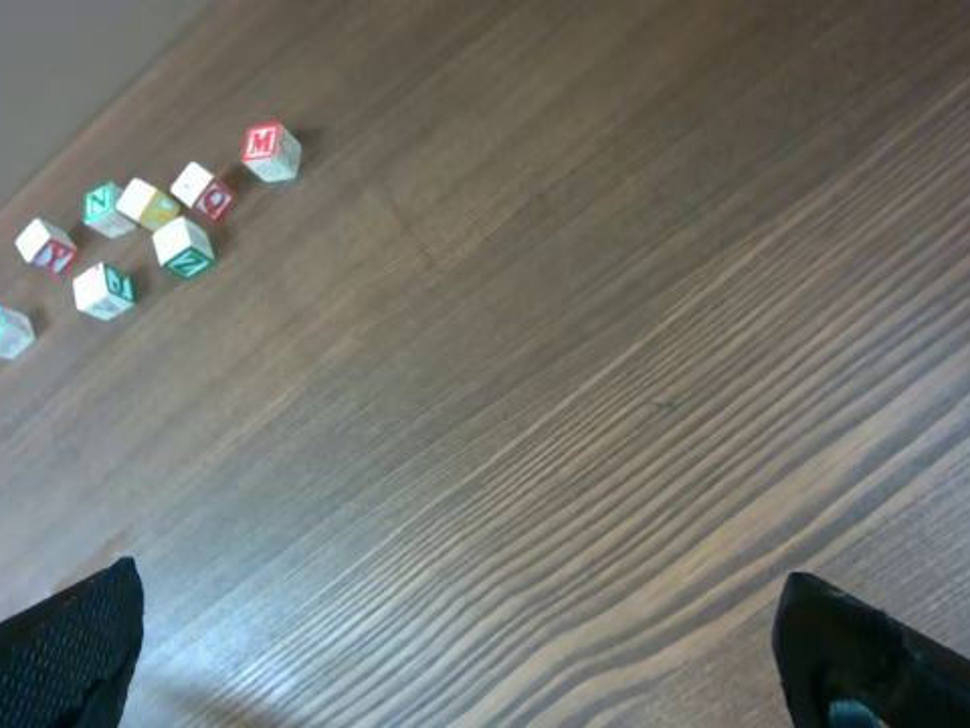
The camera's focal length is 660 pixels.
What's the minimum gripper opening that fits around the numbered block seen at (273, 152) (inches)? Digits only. 1.6
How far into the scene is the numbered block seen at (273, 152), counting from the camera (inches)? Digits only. 19.0
